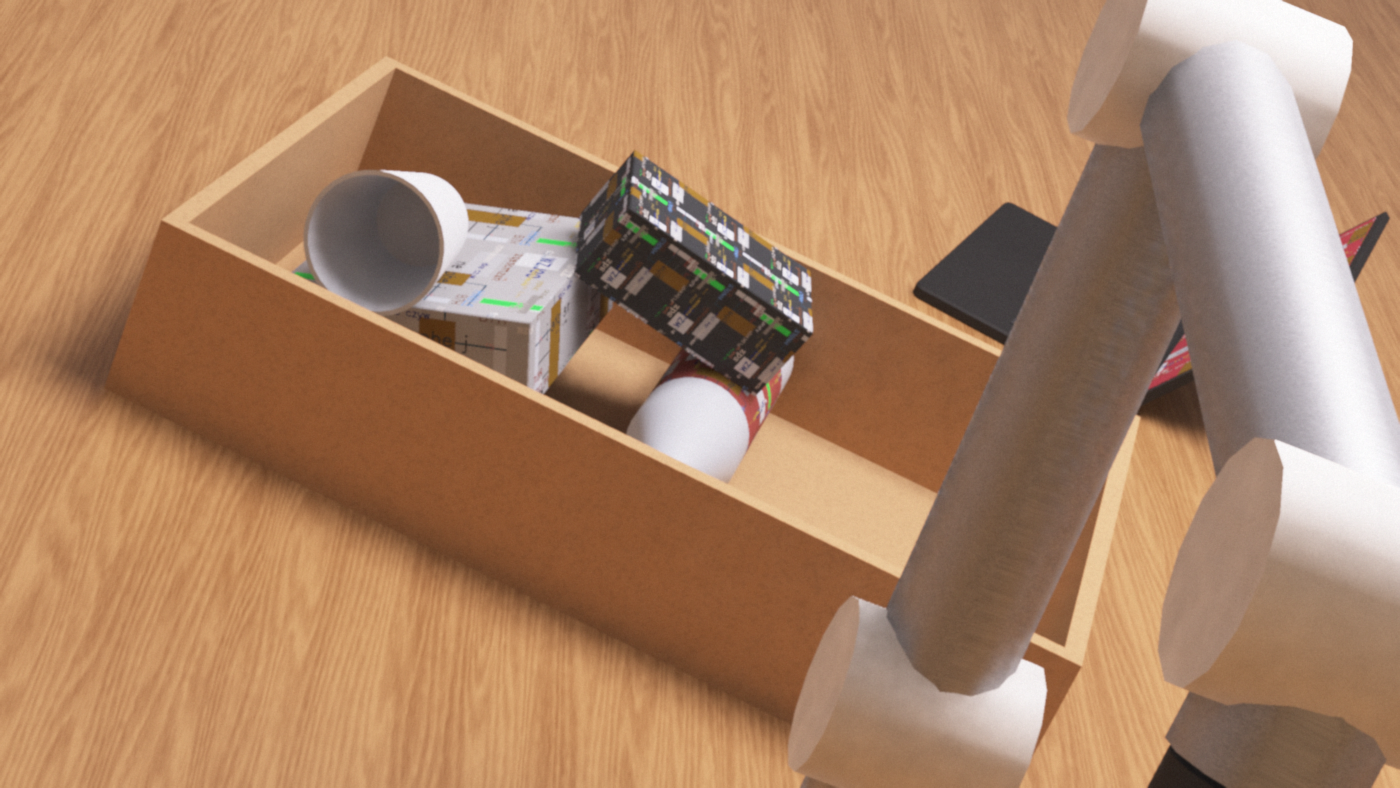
**Question:** What's the depth to the box seen at (694, 274)?
[a] 3.90 metres [b] 1.80 metres
**Answer:** [b]

**Question:** What's the depth to the cup seen at (384, 237)?
[a] 6.05 metres [b] 1.79 metres [c] 2.69 metres [d] 4.03 metres
**Answer:** [b]

**Question:** What's the depth to the spot at pixel (1116, 206)?
[a] 1.30 metres [b] 0.81 metres
**Answer:** [a]

**Question:** What's the depth to the spot at pixel (476, 446)?
[a] 0.77 metres [b] 1.64 metres [c] 3.48 metres [d] 7.38 metres
**Answer:** [b]

**Question:** What's the depth to the spot at pixel (537, 771)?
[a] 0.97 metres [b] 0.62 metres [c] 1.51 metres
**Answer:** [c]

**Question:** What's the depth to the spot at pixel (179, 322)?
[a] 1.66 metres [b] 2.59 metres [c] 4.06 metres [d] 1.06 metres
**Answer:** [a]

